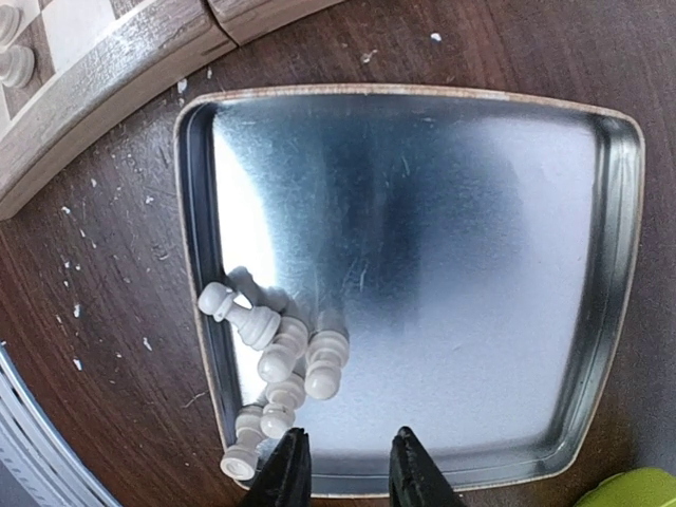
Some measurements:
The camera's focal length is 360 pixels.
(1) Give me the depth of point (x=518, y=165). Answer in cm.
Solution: 11.5 cm
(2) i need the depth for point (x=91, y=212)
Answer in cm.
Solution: 12.3 cm
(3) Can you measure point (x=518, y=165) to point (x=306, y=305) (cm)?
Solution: 9.2 cm
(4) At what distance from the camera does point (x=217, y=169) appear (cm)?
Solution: 11.7 cm
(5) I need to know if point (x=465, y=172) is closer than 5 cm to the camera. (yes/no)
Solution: no
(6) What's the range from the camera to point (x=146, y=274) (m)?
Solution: 0.129 m
